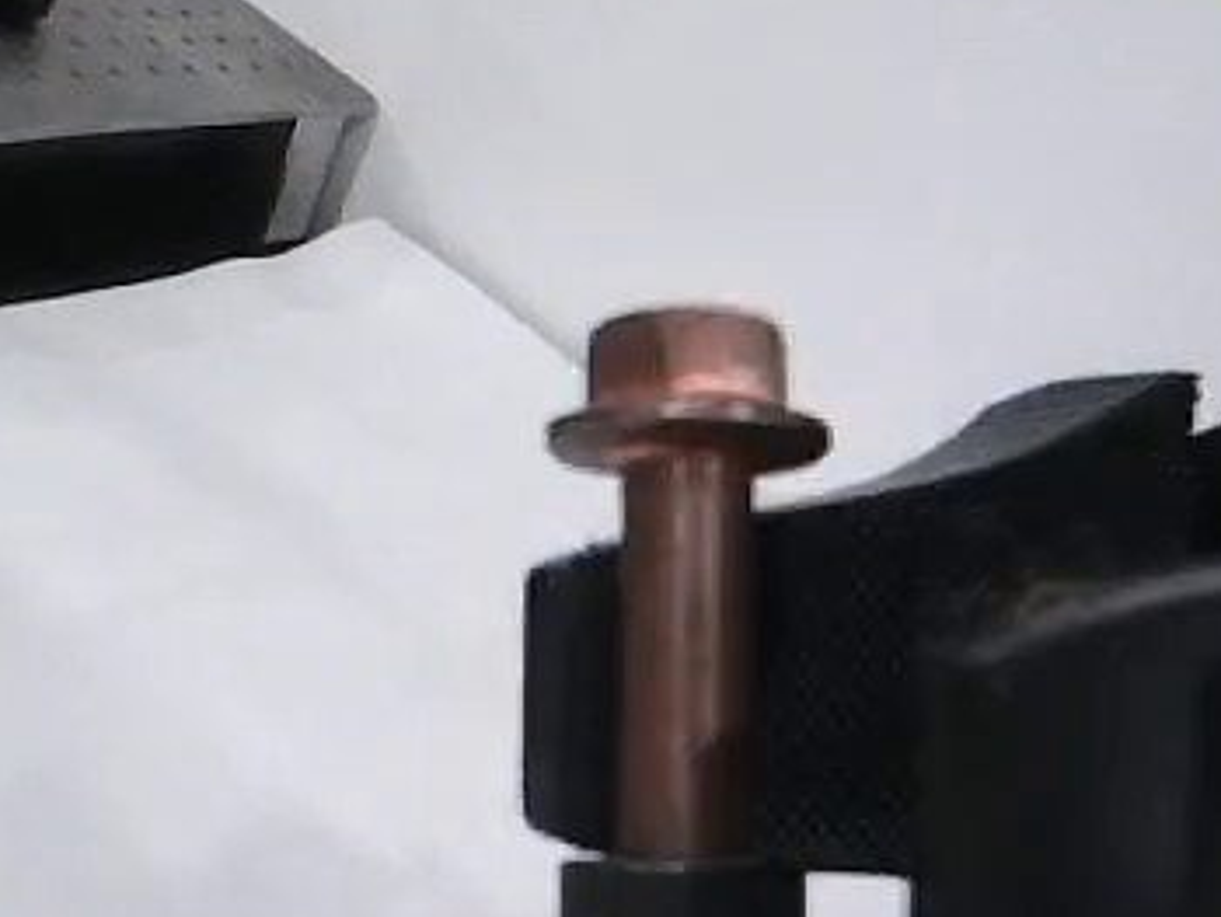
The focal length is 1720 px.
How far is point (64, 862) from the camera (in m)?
0.497
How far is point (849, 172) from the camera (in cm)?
77.7
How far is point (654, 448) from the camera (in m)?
0.113
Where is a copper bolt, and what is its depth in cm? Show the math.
Position in the image: (682, 420)
Edges: (669, 311), (749, 800)
Size in pixels = sqrt((749 - 669)^2 + (800 - 311)^2) = 496 px
Real size ≈ 3.2 cm
Distance from the camera = focal length * real size / size in pixels = 1720 * 3.2 / 496 = 11.1 cm
